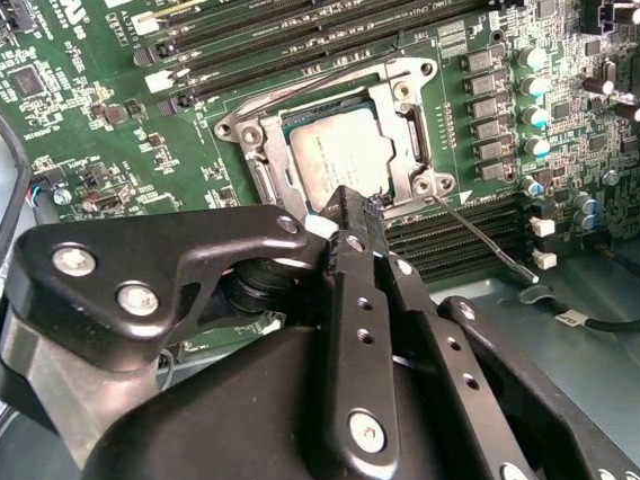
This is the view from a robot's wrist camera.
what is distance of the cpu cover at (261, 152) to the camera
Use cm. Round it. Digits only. 21
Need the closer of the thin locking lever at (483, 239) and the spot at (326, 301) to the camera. spot at (326, 301)
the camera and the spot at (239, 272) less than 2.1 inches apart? Nope.
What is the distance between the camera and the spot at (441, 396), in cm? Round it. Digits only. 8
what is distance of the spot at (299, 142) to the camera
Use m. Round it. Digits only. 0.20
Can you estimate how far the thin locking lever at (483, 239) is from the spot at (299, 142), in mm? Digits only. 109
